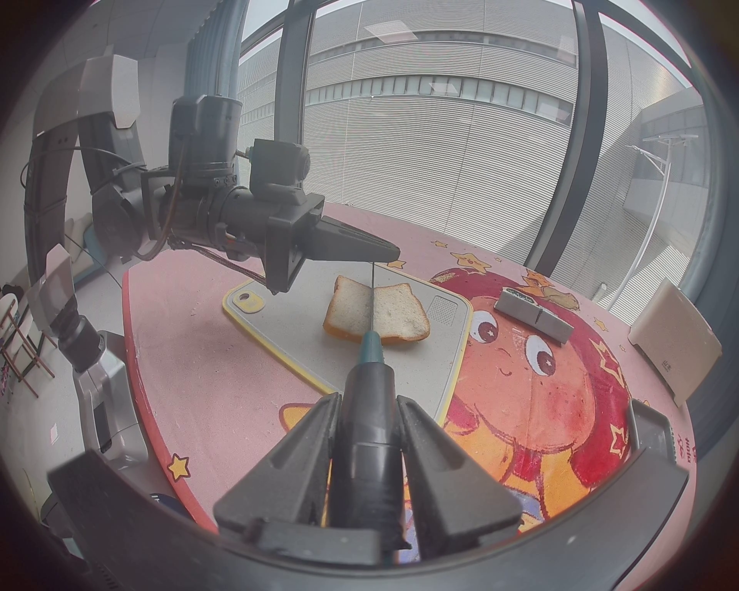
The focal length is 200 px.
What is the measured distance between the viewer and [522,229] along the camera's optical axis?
67.2cm

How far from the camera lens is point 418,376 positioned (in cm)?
15.8

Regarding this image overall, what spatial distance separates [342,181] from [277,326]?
3.662 feet

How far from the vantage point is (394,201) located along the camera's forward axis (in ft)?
3.109

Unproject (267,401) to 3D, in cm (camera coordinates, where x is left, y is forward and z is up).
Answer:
(7.6, 12.9, -7.9)

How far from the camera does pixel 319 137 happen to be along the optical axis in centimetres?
98.2

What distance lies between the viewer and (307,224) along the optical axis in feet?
0.452

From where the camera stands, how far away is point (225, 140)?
0.104 metres

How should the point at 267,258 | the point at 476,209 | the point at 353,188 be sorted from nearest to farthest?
1. the point at 267,258
2. the point at 476,209
3. the point at 353,188

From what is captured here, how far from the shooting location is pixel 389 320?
19.1 cm

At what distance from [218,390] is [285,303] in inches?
4.36

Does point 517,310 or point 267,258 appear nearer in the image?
point 267,258

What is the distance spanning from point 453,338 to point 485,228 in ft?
2.550

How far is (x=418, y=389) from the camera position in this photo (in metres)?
0.149

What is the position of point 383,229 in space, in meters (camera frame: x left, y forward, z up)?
(-0.031, 0.448, 0.153)

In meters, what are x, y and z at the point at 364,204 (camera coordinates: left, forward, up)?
(0.029, 1.057, 0.507)

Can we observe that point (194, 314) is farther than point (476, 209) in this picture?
No

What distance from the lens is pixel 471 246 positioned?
0.440 meters

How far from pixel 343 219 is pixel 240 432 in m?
0.475

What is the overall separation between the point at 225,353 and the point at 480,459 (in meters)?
0.224

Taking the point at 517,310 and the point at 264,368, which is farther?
the point at 517,310

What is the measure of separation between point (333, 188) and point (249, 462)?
1281 millimetres

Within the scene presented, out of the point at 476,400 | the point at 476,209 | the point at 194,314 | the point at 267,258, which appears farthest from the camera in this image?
the point at 476,209
